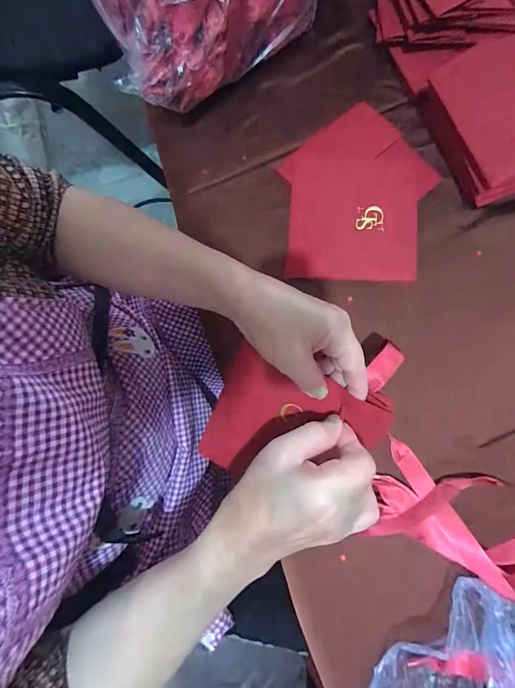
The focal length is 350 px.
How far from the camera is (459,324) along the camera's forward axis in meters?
0.352

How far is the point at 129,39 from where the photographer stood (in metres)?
0.325

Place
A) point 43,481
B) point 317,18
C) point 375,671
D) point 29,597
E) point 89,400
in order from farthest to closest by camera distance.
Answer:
point 317,18 > point 375,671 > point 89,400 > point 43,481 > point 29,597

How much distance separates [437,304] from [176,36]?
375 millimetres

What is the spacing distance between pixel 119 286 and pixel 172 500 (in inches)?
9.66

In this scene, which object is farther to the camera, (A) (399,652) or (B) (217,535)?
(A) (399,652)

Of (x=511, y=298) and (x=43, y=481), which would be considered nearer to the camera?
(x=43, y=481)

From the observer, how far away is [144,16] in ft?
1.027

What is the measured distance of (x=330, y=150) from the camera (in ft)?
1.206

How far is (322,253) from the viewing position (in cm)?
36.6

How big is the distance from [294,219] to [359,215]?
0.239 ft

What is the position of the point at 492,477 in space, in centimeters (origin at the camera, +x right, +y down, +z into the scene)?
(23.3, 12.7, 32.9)

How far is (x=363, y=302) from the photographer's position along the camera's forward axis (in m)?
0.364

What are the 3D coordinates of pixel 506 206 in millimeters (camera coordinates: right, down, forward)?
(288, -160, 344)

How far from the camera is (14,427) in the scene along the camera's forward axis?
243mm

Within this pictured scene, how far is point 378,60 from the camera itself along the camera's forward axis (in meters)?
0.367

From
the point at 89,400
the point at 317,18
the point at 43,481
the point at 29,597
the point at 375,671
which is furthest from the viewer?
the point at 317,18

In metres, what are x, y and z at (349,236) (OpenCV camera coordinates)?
(0.105, -0.123, 0.362)

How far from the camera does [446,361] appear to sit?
1.170 ft

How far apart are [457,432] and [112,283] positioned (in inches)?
14.34

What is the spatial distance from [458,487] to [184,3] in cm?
50.7

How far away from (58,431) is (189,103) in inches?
13.38

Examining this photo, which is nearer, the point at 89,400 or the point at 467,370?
the point at 89,400
